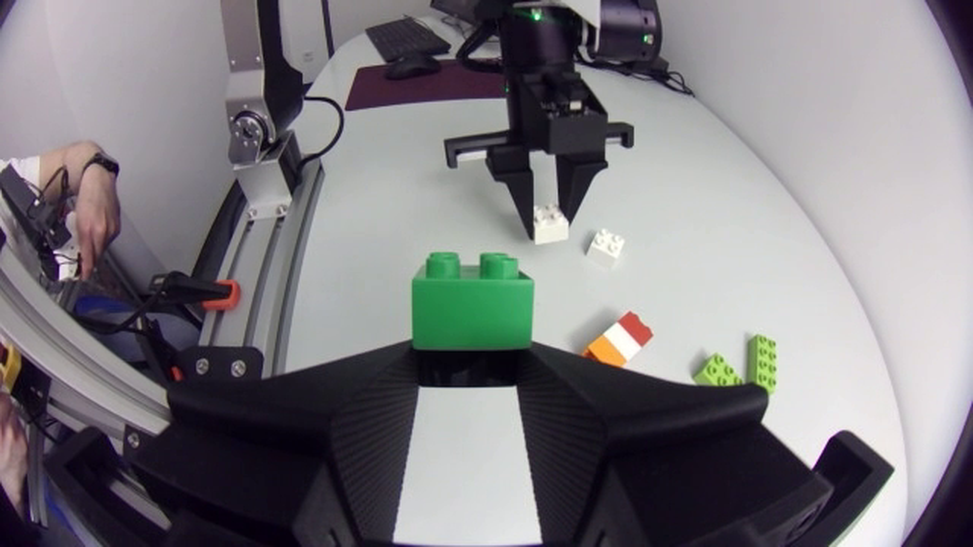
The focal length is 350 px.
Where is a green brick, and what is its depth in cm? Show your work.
Position in the image: (472, 298)
Opposite edges: (412, 301), (532, 301)
Size in pixels = 532 - 412 = 120 px
Physical size ≈ 3.1 cm
Distance from the camera = focal length × physical size / size in pixels = 350 × 3.1 / 120 = 9.0 cm
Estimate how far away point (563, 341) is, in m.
0.292
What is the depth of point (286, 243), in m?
0.306
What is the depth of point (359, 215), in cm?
38.4
